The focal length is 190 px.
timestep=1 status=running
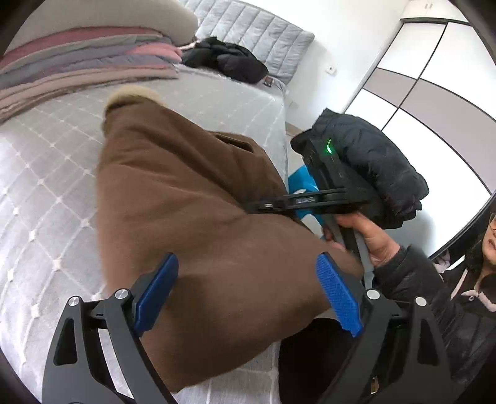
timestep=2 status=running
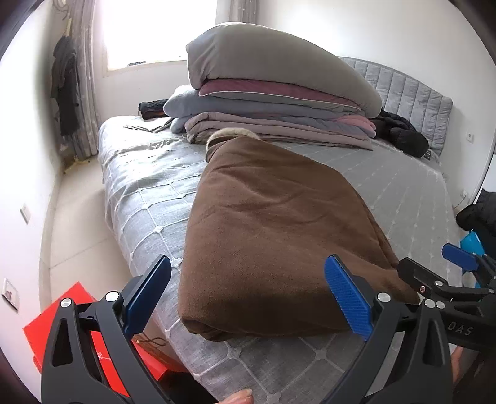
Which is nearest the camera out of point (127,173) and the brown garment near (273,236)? the brown garment near (273,236)
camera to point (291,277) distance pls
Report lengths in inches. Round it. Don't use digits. six inches
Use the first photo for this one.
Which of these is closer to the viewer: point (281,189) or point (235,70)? point (281,189)
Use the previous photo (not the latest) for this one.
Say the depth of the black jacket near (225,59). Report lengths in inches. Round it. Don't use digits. thirty-nine inches
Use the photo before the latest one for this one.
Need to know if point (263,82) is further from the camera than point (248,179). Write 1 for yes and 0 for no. 1
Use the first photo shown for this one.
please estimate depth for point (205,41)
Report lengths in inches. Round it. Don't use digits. forty inches
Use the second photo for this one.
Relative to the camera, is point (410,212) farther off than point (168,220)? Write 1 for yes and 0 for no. 1
